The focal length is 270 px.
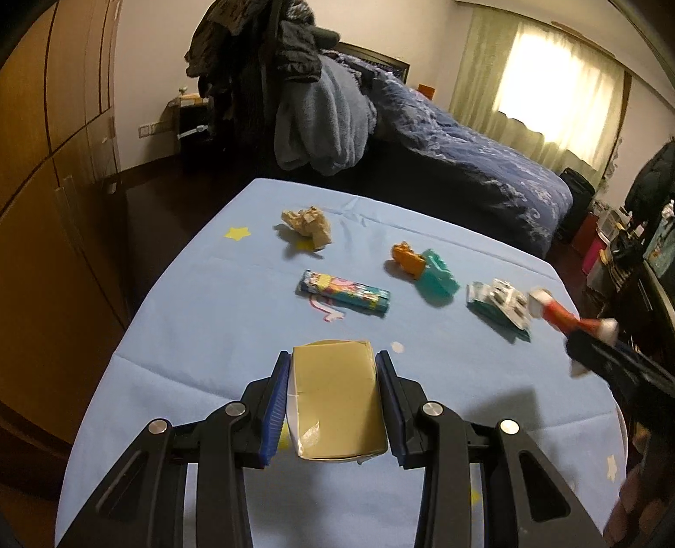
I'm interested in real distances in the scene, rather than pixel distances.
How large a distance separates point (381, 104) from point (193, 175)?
1.300 meters

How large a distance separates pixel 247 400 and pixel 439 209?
76.4 centimetres

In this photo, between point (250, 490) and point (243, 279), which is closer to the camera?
point (250, 490)

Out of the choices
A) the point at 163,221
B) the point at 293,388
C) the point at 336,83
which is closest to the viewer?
the point at 293,388

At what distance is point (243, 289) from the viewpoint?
0.720ft

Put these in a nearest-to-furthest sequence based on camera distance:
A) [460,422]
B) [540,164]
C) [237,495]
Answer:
[237,495] → [460,422] → [540,164]

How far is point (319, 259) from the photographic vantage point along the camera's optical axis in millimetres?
267

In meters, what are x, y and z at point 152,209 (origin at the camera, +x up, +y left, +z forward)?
(0.370, 1.008, 1.168)

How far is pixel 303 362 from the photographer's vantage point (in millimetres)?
108

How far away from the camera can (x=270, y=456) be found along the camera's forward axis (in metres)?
0.063

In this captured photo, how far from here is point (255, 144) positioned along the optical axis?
0.704 metres

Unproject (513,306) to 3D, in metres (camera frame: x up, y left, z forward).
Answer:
(-0.033, -0.198, 0.249)

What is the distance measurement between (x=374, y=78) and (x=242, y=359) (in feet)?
3.055

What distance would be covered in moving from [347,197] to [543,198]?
1.948ft

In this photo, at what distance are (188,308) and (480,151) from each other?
0.930 meters

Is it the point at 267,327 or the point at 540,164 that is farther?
the point at 540,164

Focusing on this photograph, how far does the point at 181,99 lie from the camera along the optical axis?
114.1cm

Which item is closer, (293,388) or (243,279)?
(293,388)

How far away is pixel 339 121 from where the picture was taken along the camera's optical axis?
59.2 centimetres

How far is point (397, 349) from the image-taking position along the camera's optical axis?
0.202m

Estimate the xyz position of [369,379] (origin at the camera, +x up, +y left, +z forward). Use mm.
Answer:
(-43, -13, 102)

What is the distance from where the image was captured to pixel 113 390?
12.4 centimetres

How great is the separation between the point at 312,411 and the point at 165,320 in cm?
15.4
